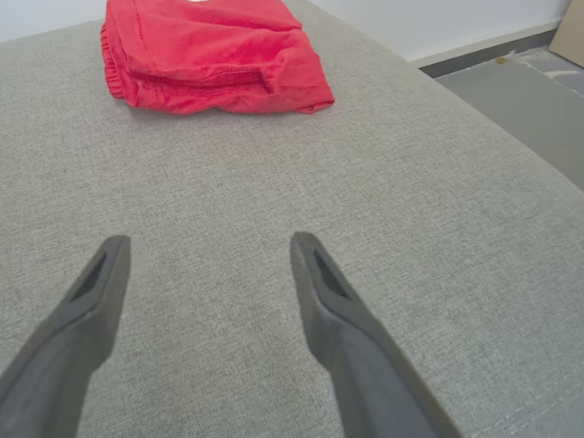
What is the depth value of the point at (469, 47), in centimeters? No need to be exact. 94 centimeters
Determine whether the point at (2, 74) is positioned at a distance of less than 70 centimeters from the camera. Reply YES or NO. YES
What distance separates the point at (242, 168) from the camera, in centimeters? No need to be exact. 25 centimeters
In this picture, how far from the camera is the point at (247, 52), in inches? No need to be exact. 11 inches
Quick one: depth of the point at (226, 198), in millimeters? 231 millimeters
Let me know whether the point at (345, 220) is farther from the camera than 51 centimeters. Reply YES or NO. NO
